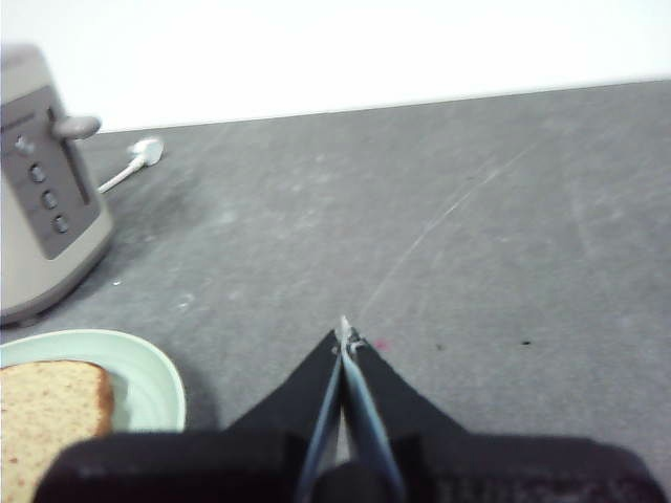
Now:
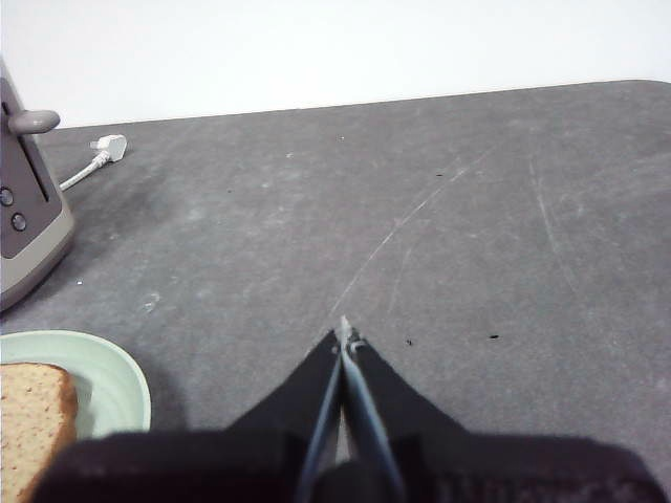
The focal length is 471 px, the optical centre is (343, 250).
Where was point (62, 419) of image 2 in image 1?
[100, 415]
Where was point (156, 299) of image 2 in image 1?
[190, 299]
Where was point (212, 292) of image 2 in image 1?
[243, 294]
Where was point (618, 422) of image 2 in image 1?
[654, 434]
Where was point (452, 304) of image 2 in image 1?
[482, 309]
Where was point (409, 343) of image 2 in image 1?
[438, 347]
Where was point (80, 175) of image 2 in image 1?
[117, 178]
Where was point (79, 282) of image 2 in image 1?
[115, 283]
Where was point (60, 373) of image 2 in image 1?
[98, 371]
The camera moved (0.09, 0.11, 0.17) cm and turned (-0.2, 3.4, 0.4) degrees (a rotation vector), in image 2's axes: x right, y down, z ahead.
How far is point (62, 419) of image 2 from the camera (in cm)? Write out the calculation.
In image 1: (100, 415)
Lens distortion: small
With the camera's turn undone = (100, 415) rotated by (0.2, -3.4, -0.4) degrees = (65, 420)
Shift in x = 65 − 62 = 3 px, too small to triangulate
Depth by eye ≈ 24.8 cm
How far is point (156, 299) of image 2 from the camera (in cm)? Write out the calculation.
In image 1: (190, 299)
Lens distortion: small
With the camera's turn undone = (190, 299) rotated by (0.2, -3.4, -0.4) degrees = (159, 300)
Shift in x = 159 − 156 = 3 px, too small to triangulate
Depth by eye ≈ 36.2 cm
